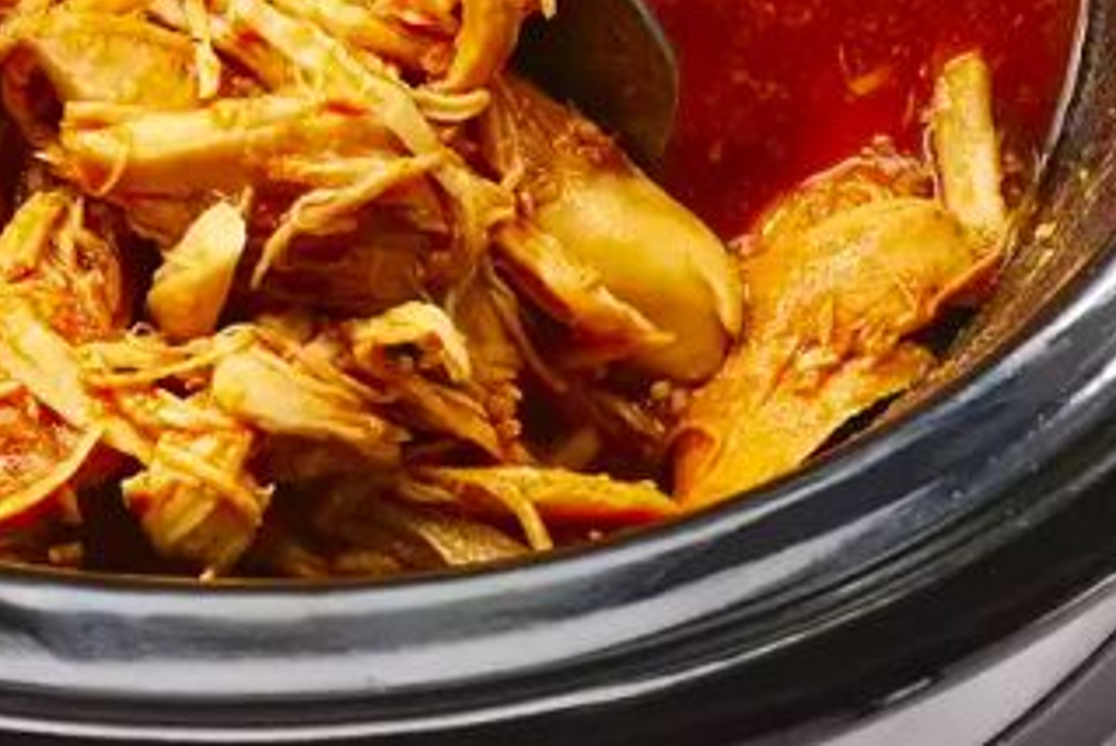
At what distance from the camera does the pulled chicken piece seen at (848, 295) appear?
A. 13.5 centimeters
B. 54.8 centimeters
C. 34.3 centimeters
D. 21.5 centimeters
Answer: B.
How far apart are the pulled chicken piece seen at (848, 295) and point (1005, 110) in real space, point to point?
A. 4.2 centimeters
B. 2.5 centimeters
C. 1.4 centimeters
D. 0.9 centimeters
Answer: A.
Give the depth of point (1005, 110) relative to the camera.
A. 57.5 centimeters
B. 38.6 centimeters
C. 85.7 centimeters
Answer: A.
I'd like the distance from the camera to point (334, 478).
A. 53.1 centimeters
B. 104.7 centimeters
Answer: A.
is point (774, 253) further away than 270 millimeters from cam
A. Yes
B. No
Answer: A.
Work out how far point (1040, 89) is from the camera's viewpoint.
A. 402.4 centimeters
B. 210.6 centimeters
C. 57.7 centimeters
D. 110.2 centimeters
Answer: C.
